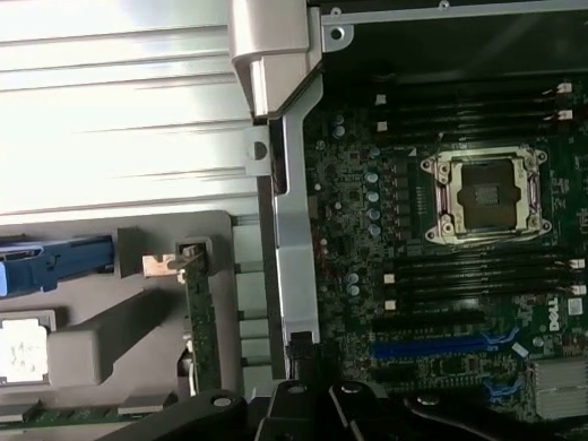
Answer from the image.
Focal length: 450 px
The surface at x=256, y=150 and the CPU socket at x=490, y=195: which of them is farther from the lens?
the CPU socket at x=490, y=195

camera to the motherboard at x=477, y=283 distance pls
approx. 0.354m

Let me know how far beyond the surface at x=286, y=278 the surface at x=119, y=197 sits along the viewing direction.
approx. 0.168m

between the surface at x=28, y=101 and the surface at x=192, y=254 which is further from camera
the surface at x=28, y=101

How far is the surface at x=126, y=387 from me, looking through this camera?
approx. 0.365m

Range to the surface at x=334, y=101?
approx. 0.352m

